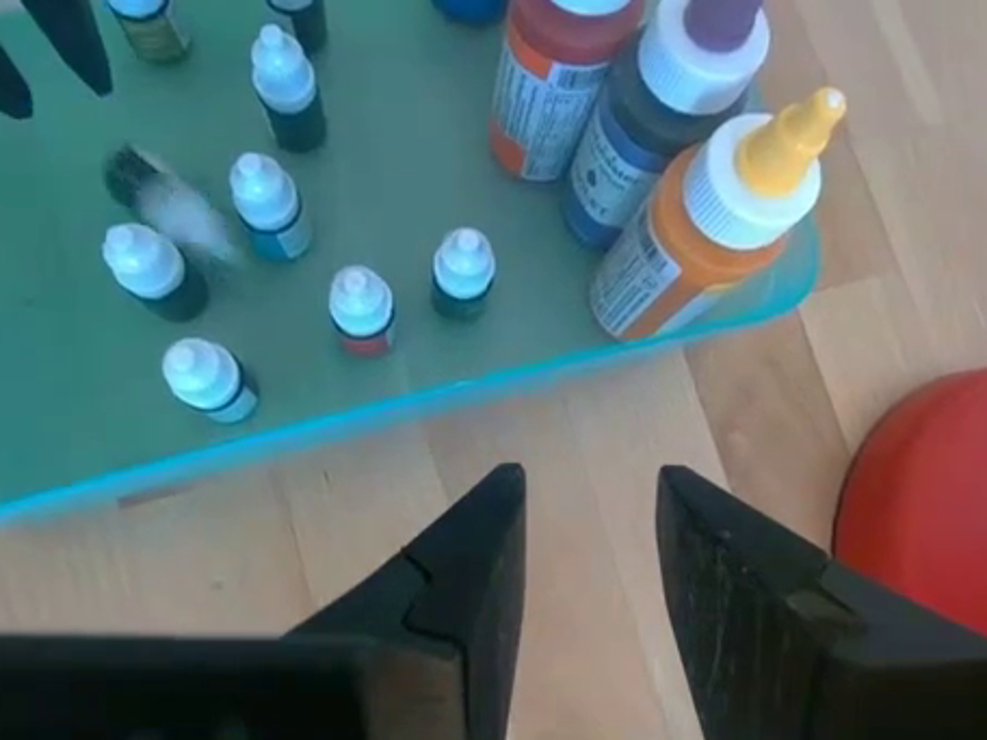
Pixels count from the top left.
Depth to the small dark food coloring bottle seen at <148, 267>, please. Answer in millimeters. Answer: around 186mm
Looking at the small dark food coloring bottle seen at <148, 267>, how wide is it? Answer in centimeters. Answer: around 1.7cm
